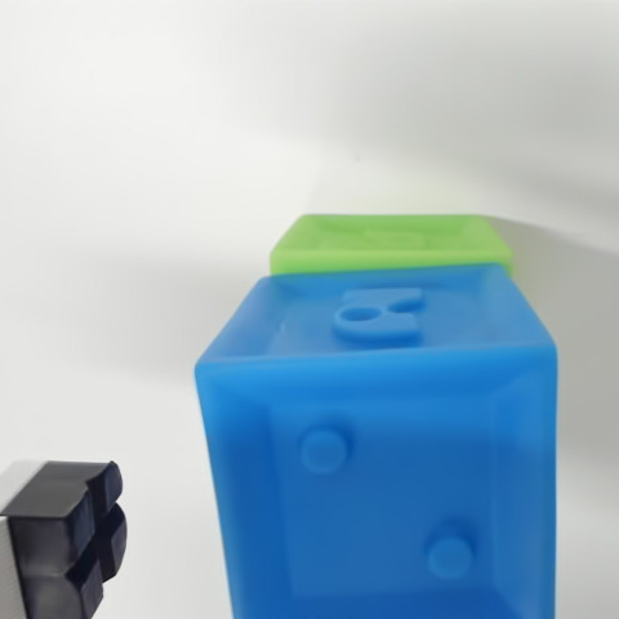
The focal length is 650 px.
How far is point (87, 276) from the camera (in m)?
0.21
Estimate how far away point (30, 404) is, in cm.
21.8
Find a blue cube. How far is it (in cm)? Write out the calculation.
Location: (378, 402)
Opposite edges: (208, 442), (555, 442)
Size in pixels = 555 − 208 = 347 px
Physical size ≈ 5.3 cm
Distance from the camera = focal length × physical size ÷ size in pixels = 650 × 5.3 ÷ 347 = 9.9 cm
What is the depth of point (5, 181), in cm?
19.7
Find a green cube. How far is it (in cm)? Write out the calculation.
Location: (324, 244)
Opposite edges: (276, 245), (503, 242)
Size in pixels = √((503 − 276)² + (245 − 242)²) = 227 px
Physical size ≈ 5.8 cm
Distance from the camera = focal length × physical size ÷ size in pixels = 650 × 5.8 ÷ 227 = 16.6 cm
